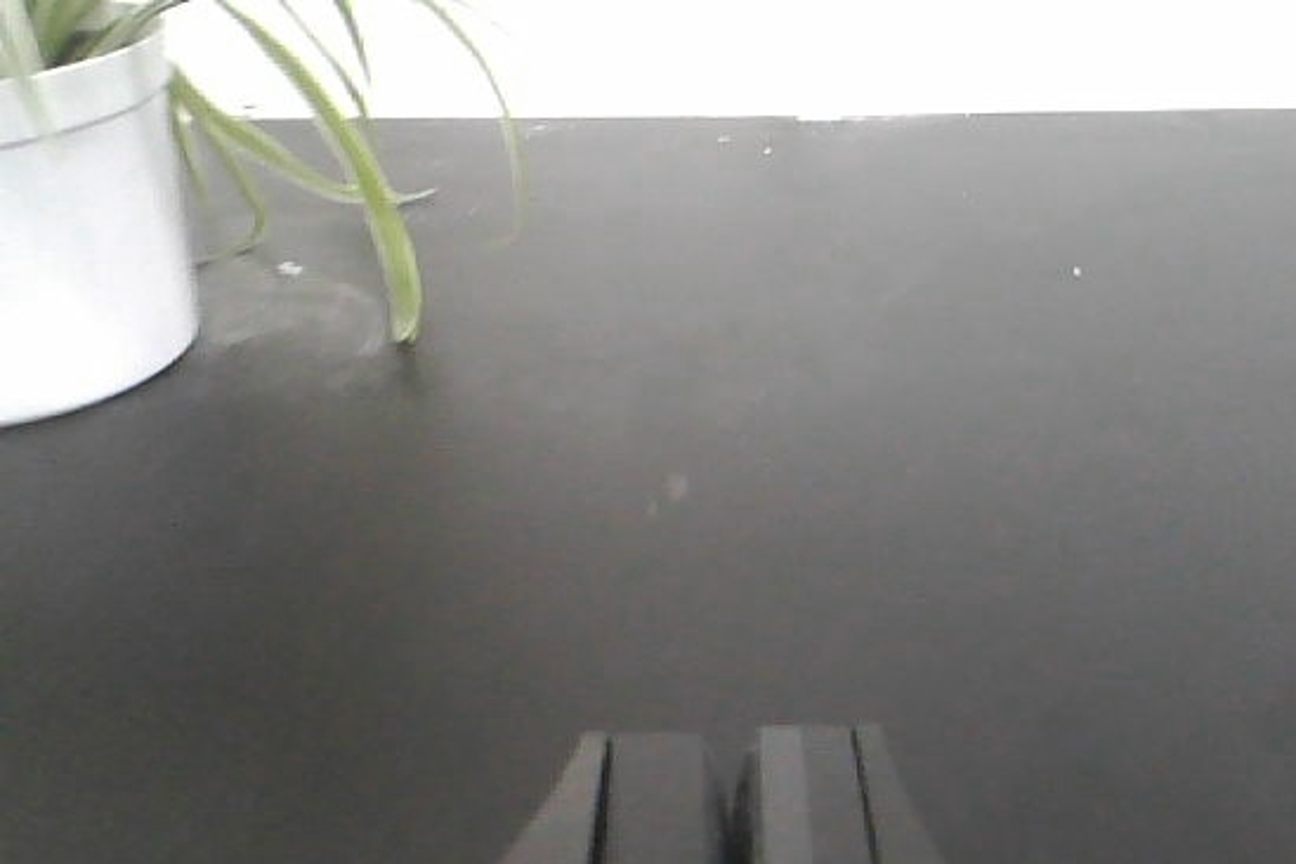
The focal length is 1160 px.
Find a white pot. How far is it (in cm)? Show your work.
Position in the image: (97, 270)
Edges: (99, 60), (99, 400)
Size in the image = 400 - 60 = 340 px
Real size ≈ 13.4 cm
Depth = focal length × real size / size in the image = 1160 × 13.4 / 340 = 45.7 cm
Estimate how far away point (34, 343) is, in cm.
45.3
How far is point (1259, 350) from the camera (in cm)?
50.6
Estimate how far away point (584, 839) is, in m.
0.097
